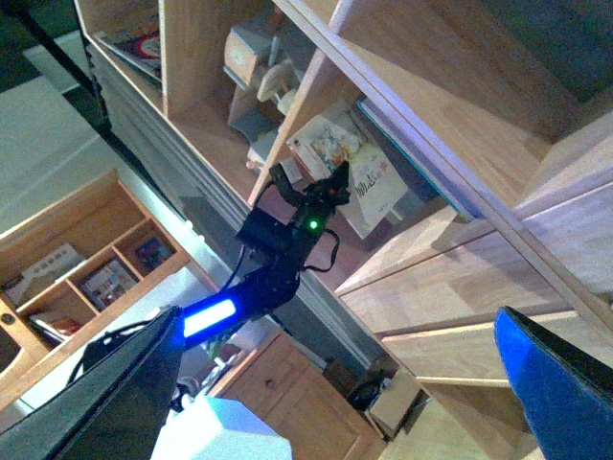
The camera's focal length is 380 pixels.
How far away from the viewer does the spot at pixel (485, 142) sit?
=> Close to 51.4 centimetres.
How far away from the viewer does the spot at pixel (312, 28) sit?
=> Close to 50.0 centimetres.
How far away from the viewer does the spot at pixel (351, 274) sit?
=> Close to 104.2 centimetres.
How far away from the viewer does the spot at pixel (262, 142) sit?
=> Close to 96.2 centimetres.
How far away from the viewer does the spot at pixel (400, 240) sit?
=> Close to 88.2 centimetres.
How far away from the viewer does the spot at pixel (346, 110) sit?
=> Close to 74.0 centimetres.
